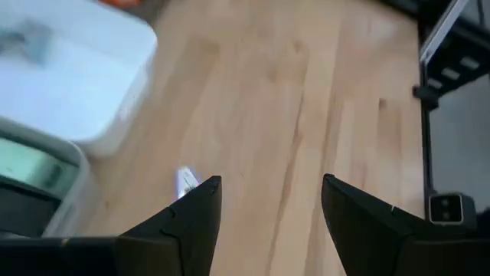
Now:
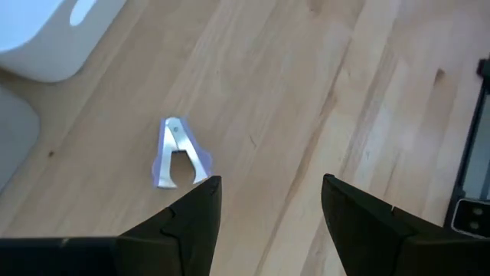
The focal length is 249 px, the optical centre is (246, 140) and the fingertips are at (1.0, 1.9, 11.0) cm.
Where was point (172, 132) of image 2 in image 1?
[184, 177]
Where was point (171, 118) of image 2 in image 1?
[183, 167]
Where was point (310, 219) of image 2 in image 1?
[302, 229]
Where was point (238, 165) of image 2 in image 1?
[235, 195]
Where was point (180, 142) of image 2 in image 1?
[191, 184]
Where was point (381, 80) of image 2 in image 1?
[334, 116]
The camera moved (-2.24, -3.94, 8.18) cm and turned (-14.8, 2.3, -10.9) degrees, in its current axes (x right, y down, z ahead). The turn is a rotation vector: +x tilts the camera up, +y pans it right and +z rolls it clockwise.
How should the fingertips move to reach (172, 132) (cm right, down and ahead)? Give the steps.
Same point in image 1: (184, 177)
Lens distortion: small
Without the rotation = (184, 177) rotated by (14.8, -2.3, 10.9) degrees = (173, 99)
Shift in y = 99 − 132 = -33 px
Pixels from centre = 99 − 140 = -41 px
Depth = (focal length × move down − pixels from centre × move ahead) ÷ shift = (249 × (-3.94) − (-41) × 8.18) ÷ (-33) = (-981.06 − (-335.38)) ÷ (-33) = -645.68 ÷ (-33) = 19.6 cm
Right of the camera = (x − centre x) × depth ÷ focal length = (172 − 246) × 19.6 ÷ 249 = -5.8 cm
Down from the camera = (y − centre y) × depth ÷ focal length = (132 − 140) × 19.6 ÷ 249 = -0.6 cm
From the fingertips = (right, down, depth) − fingertips = (-5.8, -0.6, 19.6) − (1.0, 1.9, 11.0) = (-6.8, -2.5, 8.6) cm
Between the fingers? no
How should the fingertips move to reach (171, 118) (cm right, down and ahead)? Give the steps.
Same point in image 1: (183, 167)
Lens distortion: small
Without the rotation = (183, 167) rotated by (14.8, -2.3, 10.9) degrees = (174, 89)
Shift in y = 89 − 118 = -29 px
Pixels from centre = 89 − 140 = -51 px
Depth = (focal length × move down − pixels from centre × move ahead) ÷ shift = (249 × (-3.94) − (-51) × 8.18) ÷ (-29) = (-981.06 − (-417.18)) ÷ (-29) = -563.88 ÷ (-29) = 19.4 cm
Right of the camera = (x − centre x) × depth ÷ focal length = (171 − 246) × 19.4 ÷ 249 = -5.8 cm
Down from the camera = (y − centre y) × depth ÷ focal length = (118 − 140) × 19.4 ÷ 249 = -1.7 cm
From the fingertips = (right, down, depth) − fingertips = (-5.8, -1.7, 19.4) − (1.0, 1.9, 11.0) = (-6.8, -3.6, 8.4) cm
Between the fingers? no
